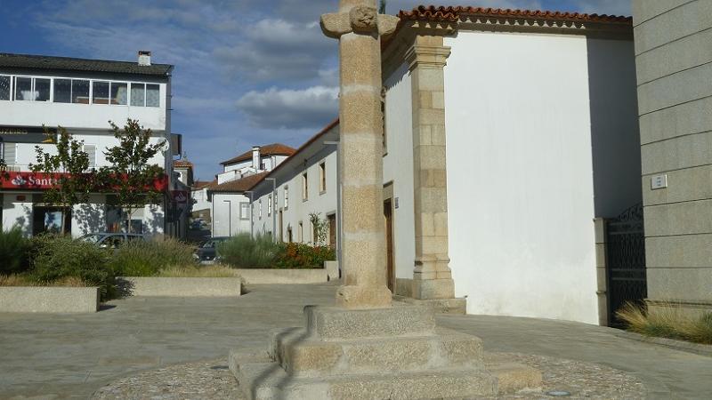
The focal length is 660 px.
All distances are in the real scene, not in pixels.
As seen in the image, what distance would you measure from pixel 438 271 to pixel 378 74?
23.0 feet

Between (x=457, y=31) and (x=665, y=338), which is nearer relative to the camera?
(x=665, y=338)

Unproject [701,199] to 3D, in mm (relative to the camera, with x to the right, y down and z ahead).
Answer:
(4822, -6, 9164)

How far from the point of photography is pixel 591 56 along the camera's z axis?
1405cm

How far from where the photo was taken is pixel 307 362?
519 cm

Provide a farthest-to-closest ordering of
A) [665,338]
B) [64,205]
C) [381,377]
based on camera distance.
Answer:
[64,205], [665,338], [381,377]

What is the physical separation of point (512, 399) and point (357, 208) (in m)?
2.12

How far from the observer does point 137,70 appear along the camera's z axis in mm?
32125

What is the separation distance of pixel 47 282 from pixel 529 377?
9.39 meters

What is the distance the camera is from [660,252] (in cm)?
977

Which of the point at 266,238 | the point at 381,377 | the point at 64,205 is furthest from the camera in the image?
the point at 64,205

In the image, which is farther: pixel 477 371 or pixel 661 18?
pixel 661 18

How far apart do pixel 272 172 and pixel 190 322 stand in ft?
79.6

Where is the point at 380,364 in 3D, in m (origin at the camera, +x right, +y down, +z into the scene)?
(0.20, 1.35, 5.38)

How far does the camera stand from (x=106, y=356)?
716cm

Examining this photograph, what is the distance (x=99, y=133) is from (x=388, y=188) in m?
21.9

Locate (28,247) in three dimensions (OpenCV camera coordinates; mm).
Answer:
(-6539, 949, 13102)

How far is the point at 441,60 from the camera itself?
1302 centimetres

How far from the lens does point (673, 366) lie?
22.8 feet

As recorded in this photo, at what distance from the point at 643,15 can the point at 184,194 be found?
23.9 meters

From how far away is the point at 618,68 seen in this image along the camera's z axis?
558 inches

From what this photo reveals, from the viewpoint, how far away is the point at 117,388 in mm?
5562

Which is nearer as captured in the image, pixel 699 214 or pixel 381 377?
pixel 381 377
